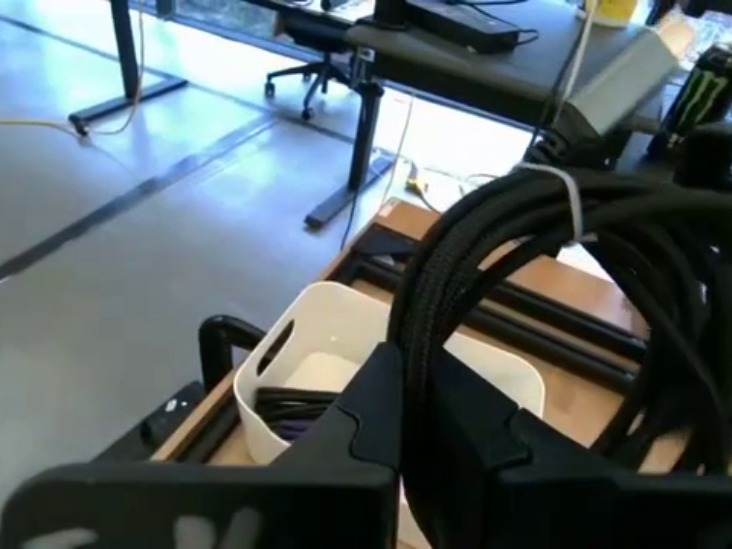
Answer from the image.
Q: How much further from the camera does the surface at <55, 195> appear to be than the surface at <372, 389>?
A: Around 1.91 meters, I think.
Q: Which one is less deep in the scene, the surface at <77, 159> or the surface at <98, 386>?
A: The surface at <98, 386>, I think.
Q: What's the camera's distance to the surface at <263, 113>?
A: That's 2.83 meters.
Q: Can you tell me which is farther away, the surface at <260, 139> or the surface at <227, 340>?
A: the surface at <260, 139>
Q: How much distance lies between the surface at <372, 389> and the surface at <263, 113>, point to point?
A: Looks like 2.96 meters.
